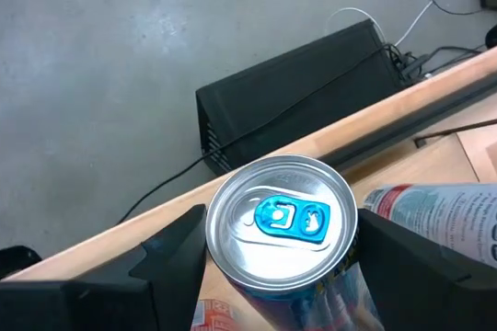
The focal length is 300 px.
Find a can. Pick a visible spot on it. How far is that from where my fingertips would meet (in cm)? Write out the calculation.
Where the fingertips would meet: pixel (281, 220), depth ≈ 11.0 cm
Can: pixel (283, 216), depth ≈ 9.5 cm
Ahead = object depth − fingertip depth = 9.5 − 11.0 = -1.5 cm
Right of the fingertips ≈ -0.1 cm
Down from the fingertips ≈ -0.4 cm
Straight-line distance = √(ahead² + right² + down²) = √((-1.5)² + (-0.1)² + (-0.4)²) = 1.6 cm
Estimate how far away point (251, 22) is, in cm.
114.6
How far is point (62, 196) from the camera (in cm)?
101.7
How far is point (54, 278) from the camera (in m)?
0.25
